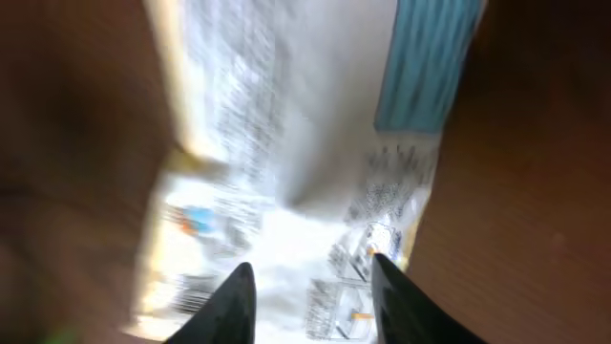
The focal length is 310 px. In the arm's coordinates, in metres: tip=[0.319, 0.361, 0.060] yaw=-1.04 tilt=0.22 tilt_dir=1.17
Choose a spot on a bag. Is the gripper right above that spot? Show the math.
Bag: pixel (286, 143)
Spot straight below the gripper: (320, 207)
Gap right in the image ≈ -0.017 m
Gap up in the image ≈ 0.033 m
Image right, in the arm's axes = (cos(yaw), sin(yaw)) = (cos(-1.04), sin(-1.04)) = (0.506, -0.862)
Image up, in the arm's axes = (-sin(yaw), cos(yaw)) = (0.862, 0.506)
Move = gap right · image right + gap up · image up = -0.017 · (0.506, -0.862) + 0.033 · (0.862, 0.506) = (0.020, 0.031) m
New position = tip + move = (0.319, 0.361) + (0.020, 0.031) = (0.339, 0.392) m
Length of the move = √(0.020² + 0.031²) = 0.037 m
Lined up (within 0.02 m)? 0.037 ≥ 0.02, so no
